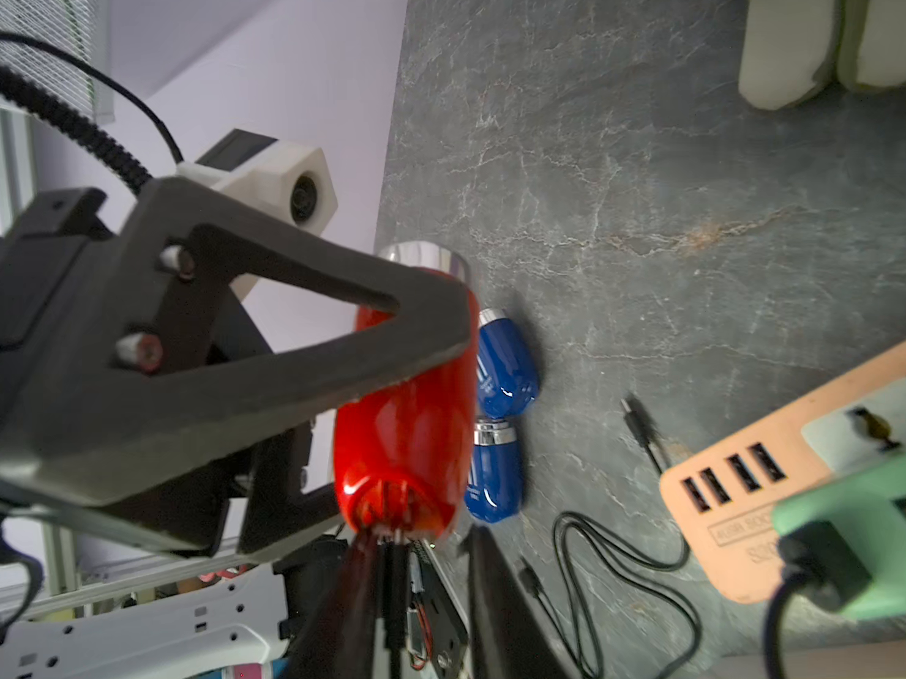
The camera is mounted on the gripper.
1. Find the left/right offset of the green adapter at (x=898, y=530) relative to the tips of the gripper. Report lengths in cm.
Just about 10.5 cm to the right.
